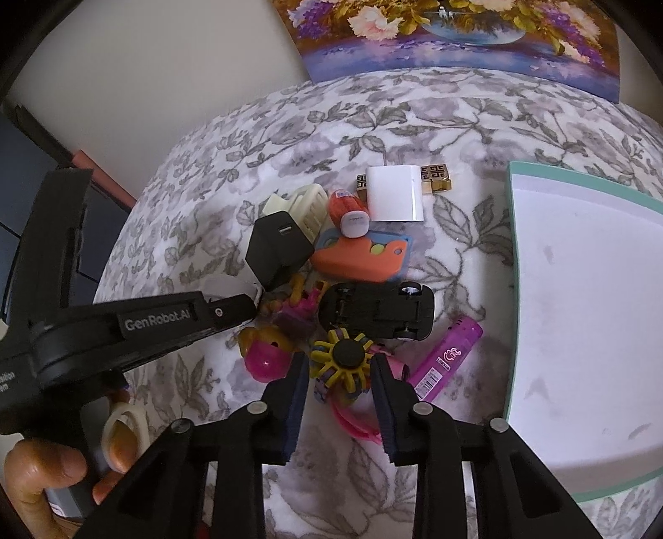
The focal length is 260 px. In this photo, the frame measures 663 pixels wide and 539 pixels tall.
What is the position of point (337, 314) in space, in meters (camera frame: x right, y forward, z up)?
(0.004, 0.165, -0.029)

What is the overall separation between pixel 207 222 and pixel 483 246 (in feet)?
1.037

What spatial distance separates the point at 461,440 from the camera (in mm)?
56

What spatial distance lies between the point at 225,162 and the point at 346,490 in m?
0.456

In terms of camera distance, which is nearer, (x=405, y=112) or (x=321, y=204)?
(x=321, y=204)

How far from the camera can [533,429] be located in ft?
0.323

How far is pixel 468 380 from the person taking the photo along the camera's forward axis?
13.3 centimetres

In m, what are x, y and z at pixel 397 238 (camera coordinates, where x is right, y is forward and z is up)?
(0.046, 0.176, 0.022)

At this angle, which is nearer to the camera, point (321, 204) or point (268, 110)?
point (321, 204)

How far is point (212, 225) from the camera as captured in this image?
0.304 metres

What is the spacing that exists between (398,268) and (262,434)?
12.8 centimetres

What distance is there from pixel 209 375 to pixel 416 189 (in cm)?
23.8

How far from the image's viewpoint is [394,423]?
0.223 ft

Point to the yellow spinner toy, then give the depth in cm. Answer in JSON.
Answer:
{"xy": [346, 357], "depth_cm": 12.8}

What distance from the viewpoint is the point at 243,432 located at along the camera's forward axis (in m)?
0.060

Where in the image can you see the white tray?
[583, 290]

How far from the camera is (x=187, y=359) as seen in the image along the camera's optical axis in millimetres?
227

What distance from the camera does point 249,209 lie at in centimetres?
28.4

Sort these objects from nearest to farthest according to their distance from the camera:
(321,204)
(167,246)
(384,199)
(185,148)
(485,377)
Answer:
(485,377)
(384,199)
(321,204)
(167,246)
(185,148)
